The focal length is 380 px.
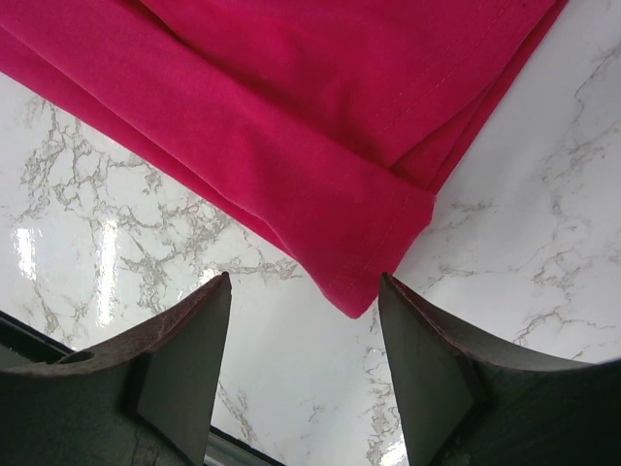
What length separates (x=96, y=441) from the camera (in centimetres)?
6.0

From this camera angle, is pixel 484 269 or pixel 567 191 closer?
pixel 567 191

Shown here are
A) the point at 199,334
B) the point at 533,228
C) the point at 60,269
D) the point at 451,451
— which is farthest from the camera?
the point at 60,269

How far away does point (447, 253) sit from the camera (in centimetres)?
18.2

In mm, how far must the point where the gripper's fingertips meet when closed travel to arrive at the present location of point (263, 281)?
75

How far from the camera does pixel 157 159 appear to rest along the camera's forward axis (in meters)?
0.195

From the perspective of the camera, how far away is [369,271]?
0.176 m

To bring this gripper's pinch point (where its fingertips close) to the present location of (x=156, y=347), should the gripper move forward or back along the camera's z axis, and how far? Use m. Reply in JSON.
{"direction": "back", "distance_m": 0.067}

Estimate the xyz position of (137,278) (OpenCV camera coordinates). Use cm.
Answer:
(-11.2, 2.9, 24.8)

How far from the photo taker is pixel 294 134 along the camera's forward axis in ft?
0.530

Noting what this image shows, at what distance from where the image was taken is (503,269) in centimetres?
17.7

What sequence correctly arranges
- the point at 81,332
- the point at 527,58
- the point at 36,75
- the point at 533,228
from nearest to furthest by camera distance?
the point at 527,58
the point at 533,228
the point at 36,75
the point at 81,332

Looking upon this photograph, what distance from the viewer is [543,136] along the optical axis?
0.151 m

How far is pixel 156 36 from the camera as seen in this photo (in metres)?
0.163

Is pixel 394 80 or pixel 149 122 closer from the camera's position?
pixel 394 80

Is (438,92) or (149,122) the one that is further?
(149,122)

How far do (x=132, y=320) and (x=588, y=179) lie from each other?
277 mm

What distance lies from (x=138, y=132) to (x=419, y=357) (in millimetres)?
168

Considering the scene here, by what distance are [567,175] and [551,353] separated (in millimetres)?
91

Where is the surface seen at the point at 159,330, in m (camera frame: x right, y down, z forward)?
(-0.037, 0.024, 0.093)

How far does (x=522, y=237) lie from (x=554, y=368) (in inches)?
4.81

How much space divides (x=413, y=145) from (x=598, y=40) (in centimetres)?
7.2

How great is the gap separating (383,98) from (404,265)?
81 millimetres

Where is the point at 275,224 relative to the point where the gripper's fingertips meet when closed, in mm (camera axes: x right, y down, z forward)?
(-13, -25, 24)

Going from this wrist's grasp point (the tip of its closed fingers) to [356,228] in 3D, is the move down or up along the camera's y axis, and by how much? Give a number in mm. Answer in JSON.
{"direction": "up", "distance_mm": 23}

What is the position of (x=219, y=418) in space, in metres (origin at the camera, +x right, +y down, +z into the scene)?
(-0.067, 0.139, 0.282)

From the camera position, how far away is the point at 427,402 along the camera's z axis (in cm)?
9.0
